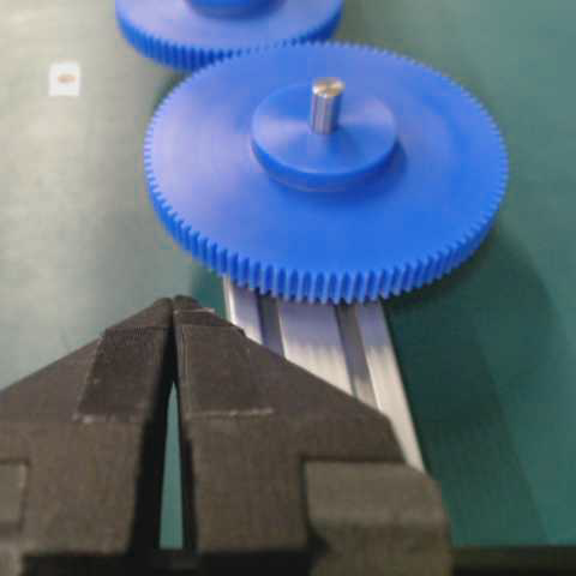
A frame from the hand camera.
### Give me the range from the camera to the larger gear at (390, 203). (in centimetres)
30.8 centimetres

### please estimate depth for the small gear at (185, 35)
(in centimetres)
39.1 centimetres

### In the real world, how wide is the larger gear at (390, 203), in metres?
0.148 metres

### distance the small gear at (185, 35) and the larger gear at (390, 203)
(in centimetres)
15.0 centimetres

